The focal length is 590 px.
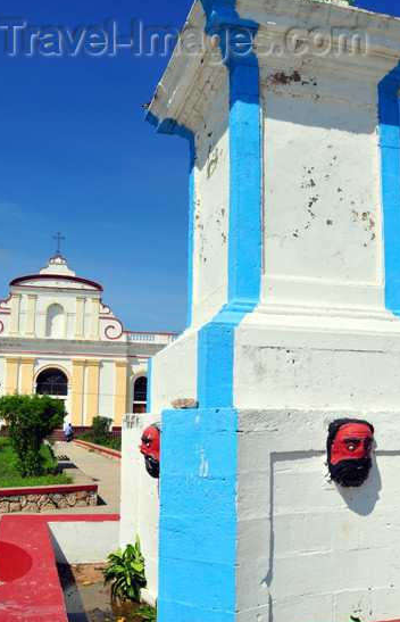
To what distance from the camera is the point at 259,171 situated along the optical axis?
344 cm

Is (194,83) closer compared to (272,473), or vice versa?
(272,473)

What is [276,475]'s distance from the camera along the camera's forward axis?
285 cm

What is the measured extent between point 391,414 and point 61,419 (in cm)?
989

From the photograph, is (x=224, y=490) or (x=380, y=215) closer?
(x=224, y=490)

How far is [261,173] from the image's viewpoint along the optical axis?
137 inches

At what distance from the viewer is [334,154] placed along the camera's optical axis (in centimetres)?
366

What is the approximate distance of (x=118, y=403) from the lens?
91.0 feet

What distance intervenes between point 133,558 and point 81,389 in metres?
24.1

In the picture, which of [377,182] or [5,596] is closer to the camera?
[5,596]

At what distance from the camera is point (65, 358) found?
27.6 m

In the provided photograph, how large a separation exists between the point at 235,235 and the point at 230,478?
4.46ft

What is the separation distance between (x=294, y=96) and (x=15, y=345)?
25471mm

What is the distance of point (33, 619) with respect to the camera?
8.15ft

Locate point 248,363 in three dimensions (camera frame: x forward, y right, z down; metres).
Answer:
(3.04, 0.25, 0.27)

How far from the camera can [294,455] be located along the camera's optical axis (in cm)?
291

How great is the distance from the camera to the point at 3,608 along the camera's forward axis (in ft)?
8.61

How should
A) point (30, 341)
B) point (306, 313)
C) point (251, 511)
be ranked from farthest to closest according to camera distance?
point (30, 341) → point (306, 313) → point (251, 511)

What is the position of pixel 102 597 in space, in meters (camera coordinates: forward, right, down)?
(4.01, -0.67, 1.98)

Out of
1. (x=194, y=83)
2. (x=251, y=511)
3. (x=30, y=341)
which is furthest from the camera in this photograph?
(x=30, y=341)

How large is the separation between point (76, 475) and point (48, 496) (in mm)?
2205

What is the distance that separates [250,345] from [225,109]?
1589 millimetres

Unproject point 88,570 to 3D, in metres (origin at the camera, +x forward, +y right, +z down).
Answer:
(4.66, -0.90, 2.09)
